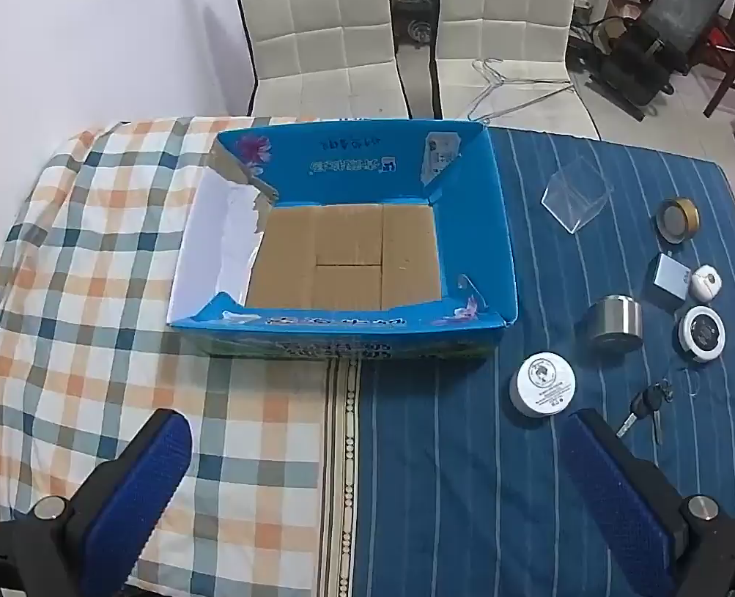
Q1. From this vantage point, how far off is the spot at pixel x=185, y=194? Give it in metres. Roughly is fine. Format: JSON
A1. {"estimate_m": 0.60}

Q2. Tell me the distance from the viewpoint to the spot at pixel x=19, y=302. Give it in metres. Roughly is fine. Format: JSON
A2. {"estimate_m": 0.53}

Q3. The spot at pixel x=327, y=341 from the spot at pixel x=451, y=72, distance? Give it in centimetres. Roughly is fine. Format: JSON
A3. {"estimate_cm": 96}

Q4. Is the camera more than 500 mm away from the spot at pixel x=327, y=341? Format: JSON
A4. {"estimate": false}

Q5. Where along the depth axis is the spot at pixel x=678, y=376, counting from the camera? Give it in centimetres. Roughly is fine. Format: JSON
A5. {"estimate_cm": 45}

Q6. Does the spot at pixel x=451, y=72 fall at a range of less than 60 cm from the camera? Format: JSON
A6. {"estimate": false}

